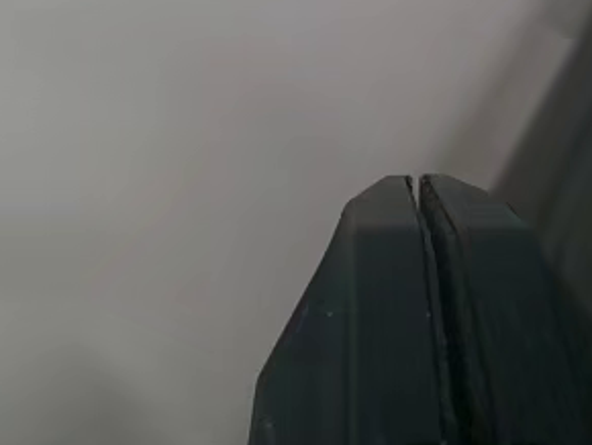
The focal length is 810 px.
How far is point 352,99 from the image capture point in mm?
183

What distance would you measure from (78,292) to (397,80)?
8.9cm

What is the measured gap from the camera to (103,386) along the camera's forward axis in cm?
13.6

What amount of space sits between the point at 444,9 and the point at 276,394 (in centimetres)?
16.0

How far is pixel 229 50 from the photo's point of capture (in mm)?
182

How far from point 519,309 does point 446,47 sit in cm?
14.1

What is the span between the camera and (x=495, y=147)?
18.5cm

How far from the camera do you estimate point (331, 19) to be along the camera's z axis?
194mm

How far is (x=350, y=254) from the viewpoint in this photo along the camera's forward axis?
72 mm

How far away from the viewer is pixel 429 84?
0.624 ft

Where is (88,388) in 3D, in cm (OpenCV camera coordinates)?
(-3.3, 2.7, 13.6)

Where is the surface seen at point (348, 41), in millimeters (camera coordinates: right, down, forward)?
(12, -44, 192)

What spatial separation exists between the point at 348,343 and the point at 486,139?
0.130 m

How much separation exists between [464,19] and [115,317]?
118mm

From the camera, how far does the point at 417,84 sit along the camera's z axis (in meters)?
0.189

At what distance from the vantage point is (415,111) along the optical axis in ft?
0.607

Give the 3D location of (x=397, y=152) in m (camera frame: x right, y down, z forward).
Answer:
(0.022, -0.016, 0.178)
